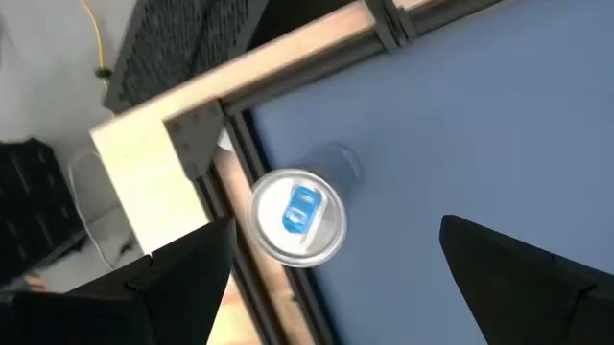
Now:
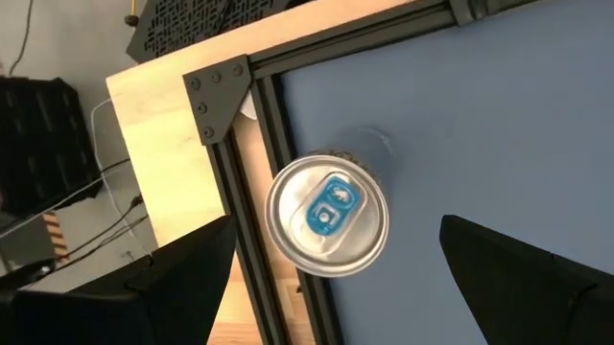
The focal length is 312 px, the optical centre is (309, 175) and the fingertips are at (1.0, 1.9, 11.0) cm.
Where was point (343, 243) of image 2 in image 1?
[313, 239]
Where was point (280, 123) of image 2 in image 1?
[255, 151]
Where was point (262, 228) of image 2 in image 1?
[250, 242]
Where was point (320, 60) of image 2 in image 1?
[281, 94]
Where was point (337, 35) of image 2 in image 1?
[290, 70]
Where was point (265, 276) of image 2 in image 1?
[260, 292]
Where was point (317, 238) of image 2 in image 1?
[291, 236]
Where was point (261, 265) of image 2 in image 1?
[255, 282]
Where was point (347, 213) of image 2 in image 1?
[313, 213]
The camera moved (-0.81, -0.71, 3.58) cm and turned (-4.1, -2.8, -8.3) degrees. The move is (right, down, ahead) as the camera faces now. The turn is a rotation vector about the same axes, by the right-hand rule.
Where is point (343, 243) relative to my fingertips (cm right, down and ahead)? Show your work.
In image 1: (313, 239)
Lens distortion: small
Corrected for the turn = (313, 239) rotated by (4.1, 2.8, 8.3) degrees = (320, 217)
Parallax in y = 217 - 243 = -26 px
Pixels from centre = 217 - 175 = 42 px
Depth = (focal length * move down - pixels from centre * move ahead) / parallax = (312 * (-0.71) - 42 * 3.58) / (-26) = (-221.52 - 150.36) / (-26) = -371.88 / (-26) = 14.3 cm
Right of the camera = (x - centre x) * depth / focal length = (343 - 309) * 14.3 / 312 = 1.6 cm
Down from the camera = (y - centre y) * depth / focal length = (243 - 175) * 14.3 / 312 = 3.1 cm
Offset = (right, down, depth) - fingertips = (1.6, 3.1, 14.3) - (1.0, 1.9, 11.0) = (0.6, 1.2, 3.3) cm
Is that point where the fingertips would close? no
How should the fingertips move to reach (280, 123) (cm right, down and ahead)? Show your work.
In image 1: (255, 151)
Lens distortion: small
Corrected for the turn = (255, 151) rotated by (4.1, 2.8, 8.3) degrees = (276, 122)
Parallax in x = 276 - 280 = -4 px, too small to triangulate
Depth: about 25.7 cm
Right of the camera = (x - centre x) * depth / focal length = (280 - 309) * 25.7 / 312 = -2.4 cm
Down from the camera = (y - centre y) * depth / focal length = (123 - 175) * 25.7 / 312 = -4.3 cm
Offset = (right, down, depth) - fingertips = (-2.4, -4.3, 25.7) - (1.0, 1.9, 11.0) = (-3.4, -6.2, 14.7) cm
Is that point where the fingertips would close? no
